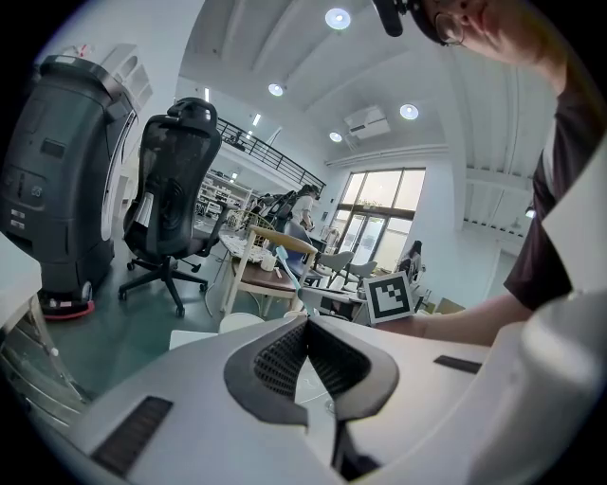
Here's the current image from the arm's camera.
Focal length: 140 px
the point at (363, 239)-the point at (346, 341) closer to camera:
the point at (346, 341)
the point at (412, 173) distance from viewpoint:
398 centimetres
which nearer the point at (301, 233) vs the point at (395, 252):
the point at (301, 233)
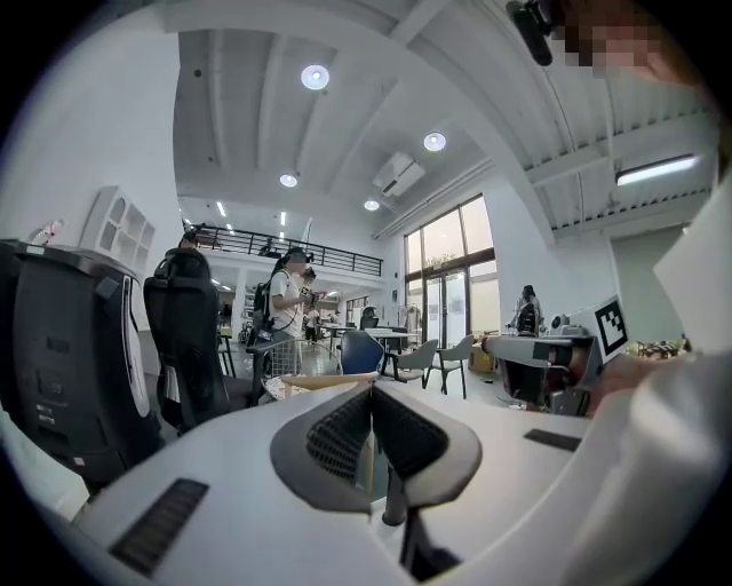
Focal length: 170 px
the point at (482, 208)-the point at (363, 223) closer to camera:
the point at (482, 208)
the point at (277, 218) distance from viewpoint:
547 centimetres
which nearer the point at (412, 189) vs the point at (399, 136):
the point at (399, 136)
